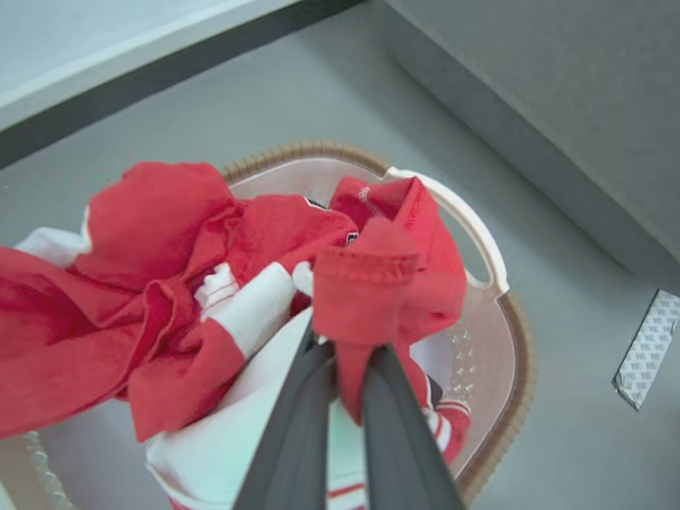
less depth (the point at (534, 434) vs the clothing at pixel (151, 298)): clothing at pixel (151, 298)
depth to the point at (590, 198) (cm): 36.4
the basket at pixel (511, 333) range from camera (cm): 21.5
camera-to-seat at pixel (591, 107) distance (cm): 30.9
